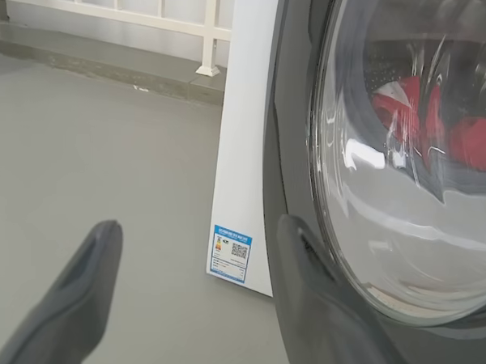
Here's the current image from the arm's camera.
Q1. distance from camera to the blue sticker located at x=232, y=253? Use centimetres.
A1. ~61.2 centimetres.

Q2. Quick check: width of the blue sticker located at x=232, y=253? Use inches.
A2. ~2.5 inches.

